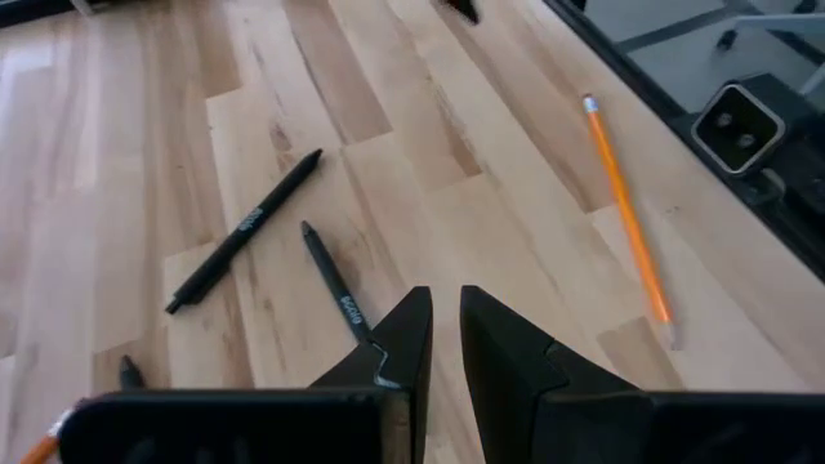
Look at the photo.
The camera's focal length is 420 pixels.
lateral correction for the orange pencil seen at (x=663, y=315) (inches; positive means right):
5.0
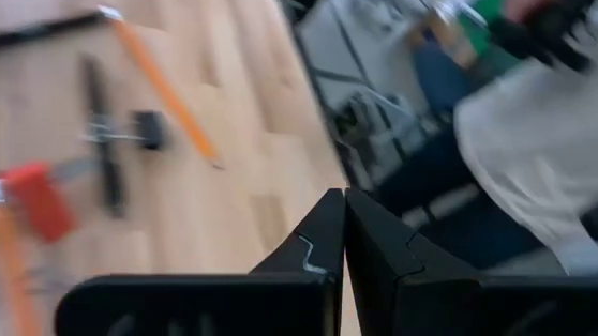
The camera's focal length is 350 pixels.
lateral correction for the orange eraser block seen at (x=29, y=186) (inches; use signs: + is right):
-7.1
